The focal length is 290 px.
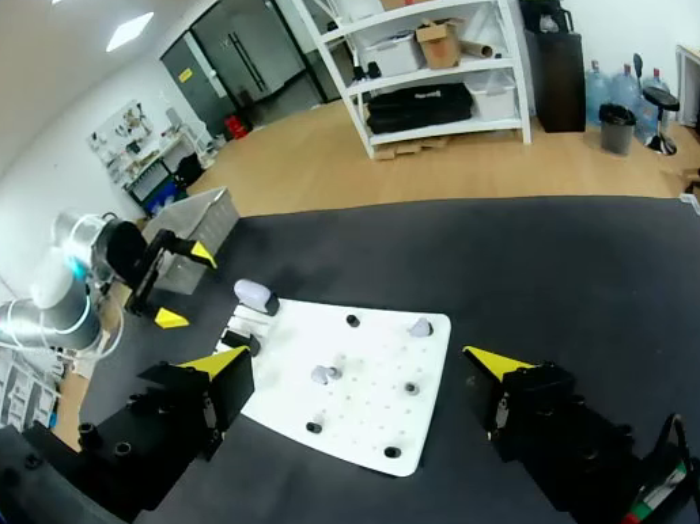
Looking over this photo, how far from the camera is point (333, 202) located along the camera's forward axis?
73.82 inches

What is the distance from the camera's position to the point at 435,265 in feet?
1.054

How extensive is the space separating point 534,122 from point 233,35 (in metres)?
3.986

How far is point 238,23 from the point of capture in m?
2.752

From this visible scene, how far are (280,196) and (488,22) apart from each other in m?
2.096

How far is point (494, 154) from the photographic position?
1.558 metres

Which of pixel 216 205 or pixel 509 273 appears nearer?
pixel 509 273

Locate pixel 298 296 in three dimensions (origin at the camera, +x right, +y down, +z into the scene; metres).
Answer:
(-0.069, 0.046, 0.380)

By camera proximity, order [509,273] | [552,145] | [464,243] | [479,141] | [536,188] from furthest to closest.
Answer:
[479,141] → [552,145] → [536,188] → [464,243] → [509,273]

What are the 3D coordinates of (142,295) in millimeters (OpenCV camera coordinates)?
(-286, 48, 319)

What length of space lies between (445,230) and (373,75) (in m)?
1.717

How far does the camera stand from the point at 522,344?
0.221m

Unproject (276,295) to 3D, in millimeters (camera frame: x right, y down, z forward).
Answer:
(-94, 43, 361)

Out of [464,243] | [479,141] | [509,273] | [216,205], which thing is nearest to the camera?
[509,273]

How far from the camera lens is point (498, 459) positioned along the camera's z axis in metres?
0.168

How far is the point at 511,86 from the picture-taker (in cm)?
131.3

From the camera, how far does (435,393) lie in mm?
226

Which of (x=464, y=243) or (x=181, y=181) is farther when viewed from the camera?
(x=181, y=181)

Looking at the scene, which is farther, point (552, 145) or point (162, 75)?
point (162, 75)

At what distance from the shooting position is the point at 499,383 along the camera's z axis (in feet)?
0.232

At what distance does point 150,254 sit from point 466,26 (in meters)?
2.144

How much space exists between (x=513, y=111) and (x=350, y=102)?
42.93 inches

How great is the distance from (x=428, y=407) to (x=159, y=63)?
5550mm
